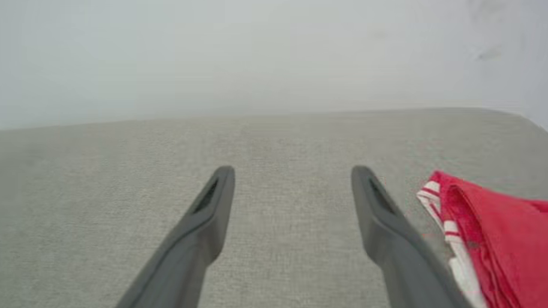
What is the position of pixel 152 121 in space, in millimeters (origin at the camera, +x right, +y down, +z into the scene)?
(-194, -53, 479)

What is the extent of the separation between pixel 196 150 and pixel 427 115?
0.316 metres

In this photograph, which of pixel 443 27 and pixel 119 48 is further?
pixel 119 48

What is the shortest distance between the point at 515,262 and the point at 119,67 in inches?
28.02

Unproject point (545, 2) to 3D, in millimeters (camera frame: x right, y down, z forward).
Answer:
(469, -262, 464)

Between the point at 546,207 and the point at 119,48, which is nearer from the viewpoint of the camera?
the point at 546,207

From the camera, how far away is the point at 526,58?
0.516 metres

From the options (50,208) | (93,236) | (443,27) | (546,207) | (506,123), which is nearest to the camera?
(546,207)

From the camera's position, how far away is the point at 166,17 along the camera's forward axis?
565mm

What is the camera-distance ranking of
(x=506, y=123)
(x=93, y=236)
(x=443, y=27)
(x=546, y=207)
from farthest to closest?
1. (x=443, y=27)
2. (x=506, y=123)
3. (x=93, y=236)
4. (x=546, y=207)

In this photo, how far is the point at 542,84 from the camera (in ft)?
1.757

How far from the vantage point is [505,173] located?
282 mm

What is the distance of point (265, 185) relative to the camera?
0.971 feet

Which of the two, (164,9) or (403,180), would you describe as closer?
(403,180)

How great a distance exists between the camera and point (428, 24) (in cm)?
51.0

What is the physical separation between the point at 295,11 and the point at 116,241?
466mm

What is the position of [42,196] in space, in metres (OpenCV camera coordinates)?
(-0.254, 0.047, 0.326)

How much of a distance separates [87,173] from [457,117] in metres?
0.479

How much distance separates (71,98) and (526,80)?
976 mm

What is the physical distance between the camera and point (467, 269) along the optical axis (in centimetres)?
19.3

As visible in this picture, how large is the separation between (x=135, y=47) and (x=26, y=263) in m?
0.476

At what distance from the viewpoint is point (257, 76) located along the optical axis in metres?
0.604

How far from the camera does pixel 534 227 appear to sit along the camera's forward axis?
0.190 m
